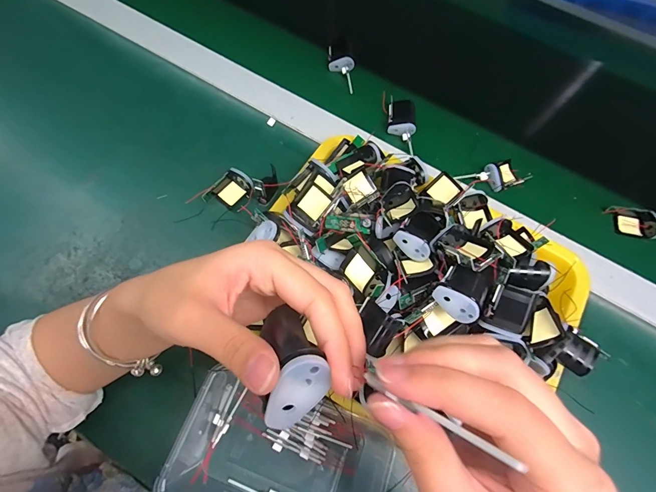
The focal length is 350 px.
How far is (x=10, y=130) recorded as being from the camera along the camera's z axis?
0.44 meters

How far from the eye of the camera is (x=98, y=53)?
469mm

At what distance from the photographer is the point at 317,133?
1.478ft

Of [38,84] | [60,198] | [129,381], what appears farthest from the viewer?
[38,84]

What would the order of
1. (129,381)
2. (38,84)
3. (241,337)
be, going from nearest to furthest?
(241,337) < (129,381) < (38,84)

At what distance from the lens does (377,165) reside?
0.39m

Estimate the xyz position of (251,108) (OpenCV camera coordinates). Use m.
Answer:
(-0.102, -0.184, 0.464)

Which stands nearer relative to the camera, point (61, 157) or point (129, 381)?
point (129, 381)

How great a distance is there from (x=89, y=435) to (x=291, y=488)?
193mm

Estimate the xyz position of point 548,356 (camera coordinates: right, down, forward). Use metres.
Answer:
(0.203, 0.101, 0.318)

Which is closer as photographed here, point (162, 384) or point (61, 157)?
point (162, 384)

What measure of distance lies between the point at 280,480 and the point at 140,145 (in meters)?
0.41

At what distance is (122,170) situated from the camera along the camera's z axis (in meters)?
0.42

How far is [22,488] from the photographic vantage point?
0.23 meters

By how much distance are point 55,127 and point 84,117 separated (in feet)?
0.12

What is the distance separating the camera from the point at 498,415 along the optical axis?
0.343 feet

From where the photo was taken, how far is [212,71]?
0.49 m

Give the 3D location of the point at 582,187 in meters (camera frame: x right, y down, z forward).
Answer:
(0.330, -0.076, 0.448)

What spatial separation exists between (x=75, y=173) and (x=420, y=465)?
0.48 m

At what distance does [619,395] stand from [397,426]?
36.7 centimetres

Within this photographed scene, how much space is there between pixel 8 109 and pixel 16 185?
0.393 feet

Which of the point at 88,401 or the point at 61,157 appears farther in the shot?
the point at 61,157

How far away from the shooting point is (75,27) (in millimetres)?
485
